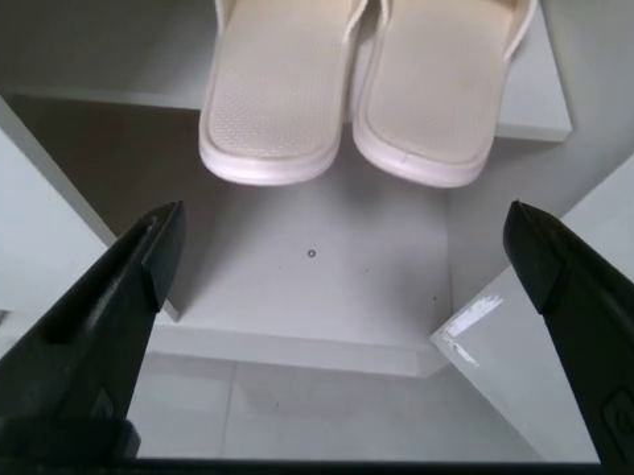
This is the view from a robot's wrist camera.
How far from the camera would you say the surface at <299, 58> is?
19.7 centimetres

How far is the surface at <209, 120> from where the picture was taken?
18.8 centimetres

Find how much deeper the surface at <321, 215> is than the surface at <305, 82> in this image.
19.5 centimetres

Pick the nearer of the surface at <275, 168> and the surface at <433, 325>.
The surface at <275, 168>

